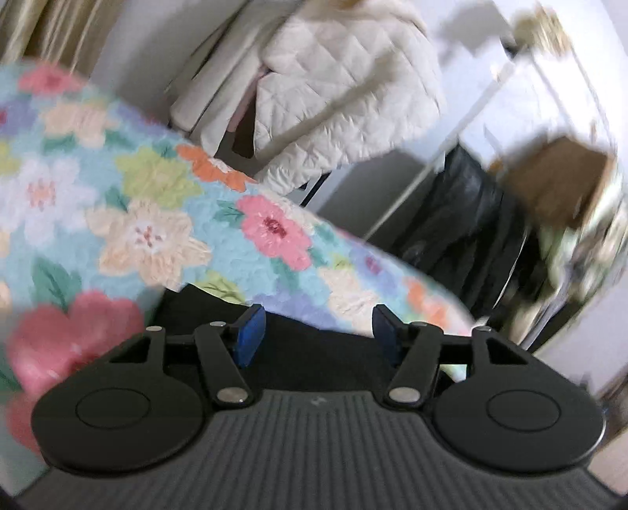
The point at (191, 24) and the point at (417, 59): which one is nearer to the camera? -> It looks like the point at (417, 59) is nearer.
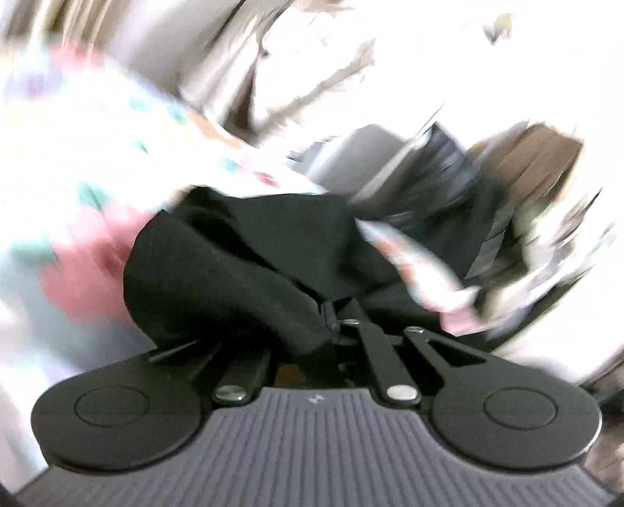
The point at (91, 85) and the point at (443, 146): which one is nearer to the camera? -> It looks like the point at (91, 85) is nearer.
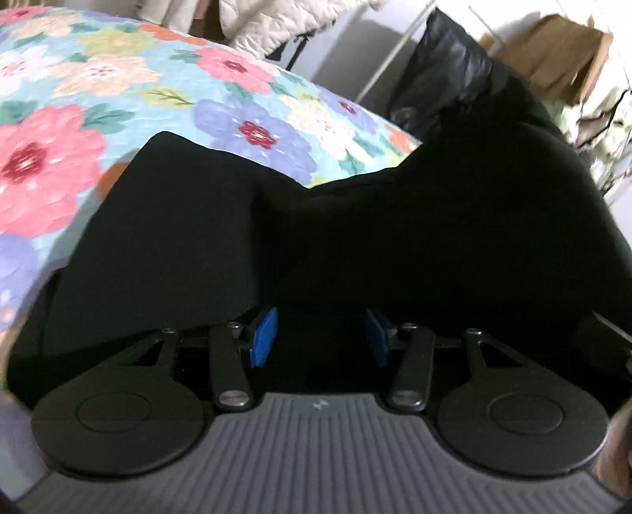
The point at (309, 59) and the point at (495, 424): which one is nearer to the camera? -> It looks like the point at (495, 424) is nearer.
